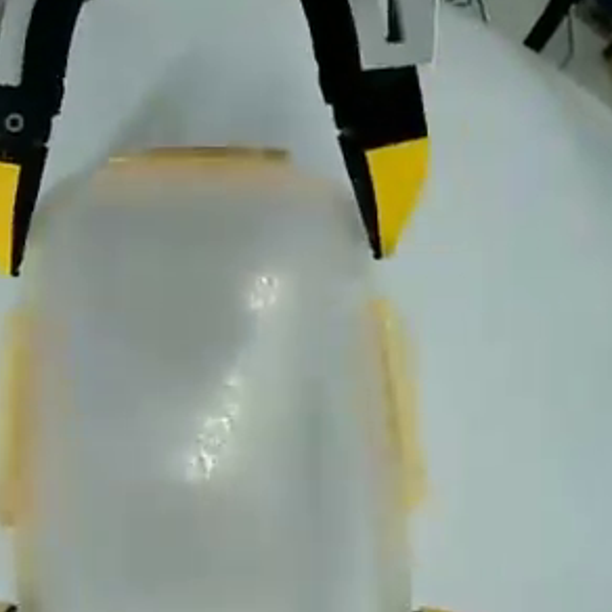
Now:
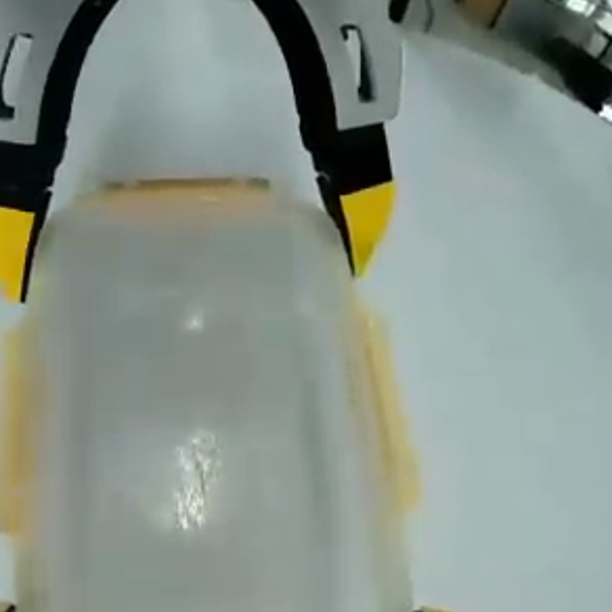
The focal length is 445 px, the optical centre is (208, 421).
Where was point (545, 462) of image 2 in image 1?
[550, 492]
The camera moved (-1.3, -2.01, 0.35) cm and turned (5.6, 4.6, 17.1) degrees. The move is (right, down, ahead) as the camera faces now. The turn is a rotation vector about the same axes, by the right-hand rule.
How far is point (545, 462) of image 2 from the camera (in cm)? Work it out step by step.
Match in image 1: (550, 492)
Lens distortion: too large to triangulate
Depth by eye ≈ 19.8 cm
